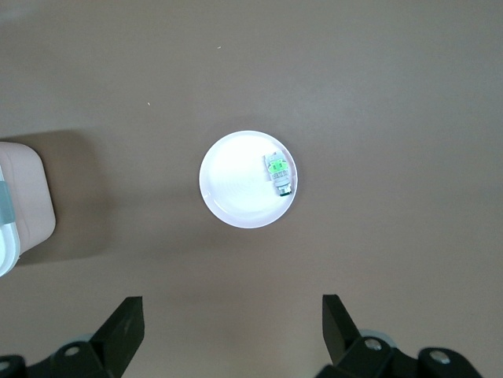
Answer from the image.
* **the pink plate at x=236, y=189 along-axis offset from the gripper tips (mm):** 429
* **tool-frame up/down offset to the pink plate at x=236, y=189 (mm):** up by 12
